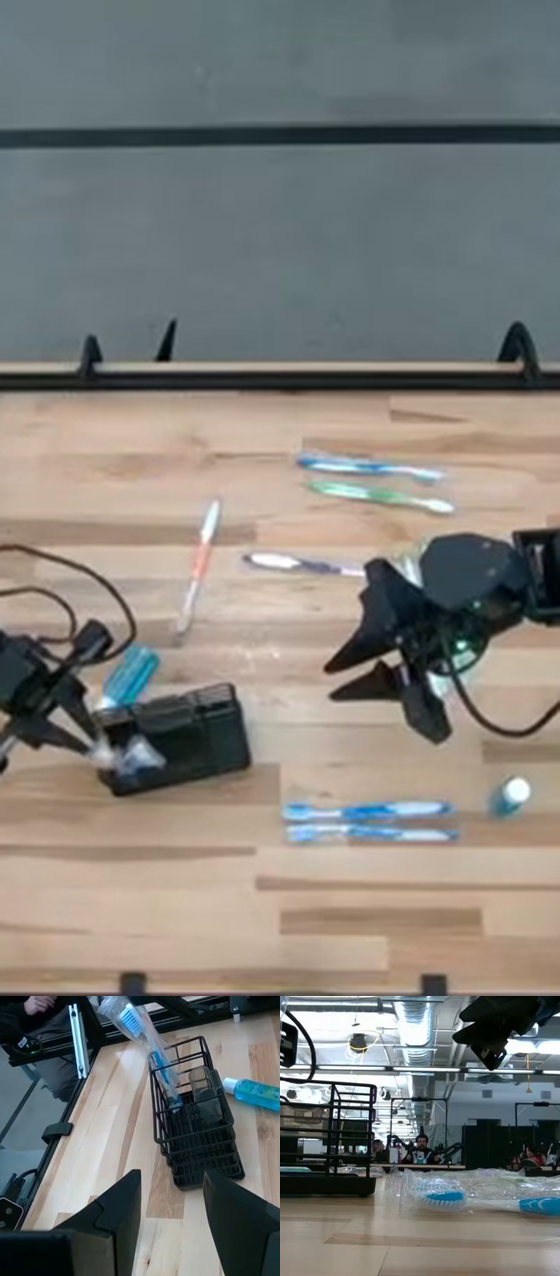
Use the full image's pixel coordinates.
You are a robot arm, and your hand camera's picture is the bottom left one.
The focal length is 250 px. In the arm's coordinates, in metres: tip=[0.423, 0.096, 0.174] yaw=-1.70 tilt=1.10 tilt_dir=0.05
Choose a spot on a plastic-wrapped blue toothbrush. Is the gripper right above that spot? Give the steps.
Plastic-wrapped blue toothbrush: at (141, 1039)
Where the gripper would land: (222, 1275)
Offset right in the picture ≈ -0.029 m
Offset up in the picture ≈ 0.184 m
Picture right, in the arm's axes = (cos(yaw), sin(yaw)) = (cos(-1.70), sin(-1.70)) = (-0.129, -0.992)
Picture up, in the arm's axes = (-sin(yaw), cos(yaw)) = (0.992, -0.129)
Move = offset right × picture right + offset up × picture up = -0.029 × (-0.129, -0.992) + 0.184 × (0.992, -0.129) = (0.186, 0.005) m
Target = tip + move = (0.423, 0.096) + (0.186, 0.005) = (0.609, 0.101) m
Length of the move = √(0.186² + 0.005²) = 0.186 m
Lined up (within 0.02 m)? 0.186 ≥ 0.02, so no
